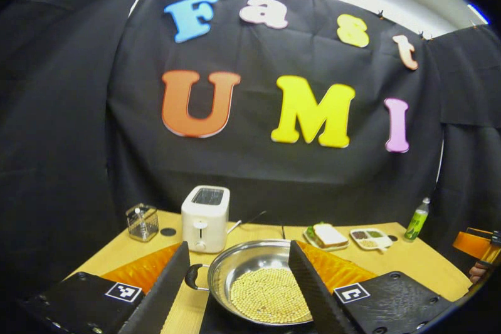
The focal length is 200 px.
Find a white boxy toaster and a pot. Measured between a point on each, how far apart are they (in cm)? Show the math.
White boxy toaster: pixel (205, 218), depth: about 47.0 cm
Pot: pixel (256, 281), depth: about 32.5 cm
Difference across the image: about 16.1 cm
Depth difference = 47.0 - 32.5 = 14.5 cm
Straight-line distance = sqrt(difference across the image^2 + depth difference^2) = sqrt(16.1^2 + 14.5^2) = 21.7 cm
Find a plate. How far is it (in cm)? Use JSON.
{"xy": [334, 248], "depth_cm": 52.8}
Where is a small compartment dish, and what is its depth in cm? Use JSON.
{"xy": [371, 237], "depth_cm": 56.4}
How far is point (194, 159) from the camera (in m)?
0.758
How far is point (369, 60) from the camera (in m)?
0.708
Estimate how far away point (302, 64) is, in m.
0.715
